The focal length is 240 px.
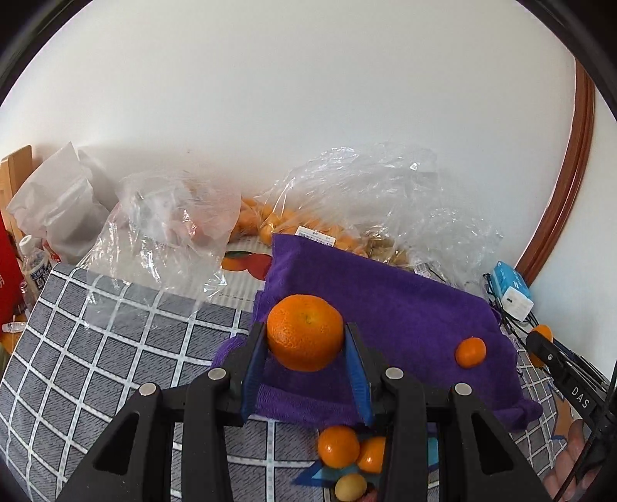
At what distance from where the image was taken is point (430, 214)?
36.5cm

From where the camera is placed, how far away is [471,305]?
0.31 meters

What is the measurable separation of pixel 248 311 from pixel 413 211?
0.31 m

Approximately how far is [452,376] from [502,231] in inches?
17.30

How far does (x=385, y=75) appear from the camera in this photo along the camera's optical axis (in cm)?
27.4

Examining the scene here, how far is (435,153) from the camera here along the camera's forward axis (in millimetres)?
347

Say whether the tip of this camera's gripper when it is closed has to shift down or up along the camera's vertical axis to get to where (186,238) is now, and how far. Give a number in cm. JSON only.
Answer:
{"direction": "up", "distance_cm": 6.8}

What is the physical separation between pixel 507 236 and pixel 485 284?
0.535 feet

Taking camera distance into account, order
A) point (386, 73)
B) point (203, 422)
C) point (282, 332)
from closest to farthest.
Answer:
1. point (203, 422)
2. point (282, 332)
3. point (386, 73)

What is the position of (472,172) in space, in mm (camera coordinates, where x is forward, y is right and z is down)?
(361, 338, -192)

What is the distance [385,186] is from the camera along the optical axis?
35.4 centimetres

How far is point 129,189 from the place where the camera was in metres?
0.24

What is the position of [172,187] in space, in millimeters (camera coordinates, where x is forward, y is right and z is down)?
(256, -169, -102)

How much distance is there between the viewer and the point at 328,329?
0.11 meters

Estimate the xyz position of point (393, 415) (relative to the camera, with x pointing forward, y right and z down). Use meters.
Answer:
(0.063, 0.029, 0.048)

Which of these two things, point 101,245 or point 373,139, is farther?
point 373,139

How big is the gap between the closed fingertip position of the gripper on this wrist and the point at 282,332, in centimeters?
2.6

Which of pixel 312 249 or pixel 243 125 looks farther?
pixel 243 125

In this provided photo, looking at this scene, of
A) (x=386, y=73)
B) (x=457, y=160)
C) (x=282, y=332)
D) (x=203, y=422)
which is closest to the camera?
(x=203, y=422)

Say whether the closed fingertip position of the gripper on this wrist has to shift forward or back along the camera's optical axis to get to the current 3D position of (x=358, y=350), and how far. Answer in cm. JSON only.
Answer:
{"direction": "back", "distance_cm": 3.8}

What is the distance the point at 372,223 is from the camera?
1.236 ft

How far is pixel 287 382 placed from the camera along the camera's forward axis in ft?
0.58

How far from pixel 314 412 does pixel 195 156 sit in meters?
0.42

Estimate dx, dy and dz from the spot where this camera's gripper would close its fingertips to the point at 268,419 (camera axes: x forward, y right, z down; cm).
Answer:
(3.0, -2.9, 8.6)

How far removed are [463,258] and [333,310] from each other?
1.307ft

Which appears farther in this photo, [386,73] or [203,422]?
[386,73]

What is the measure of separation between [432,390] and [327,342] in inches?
2.11
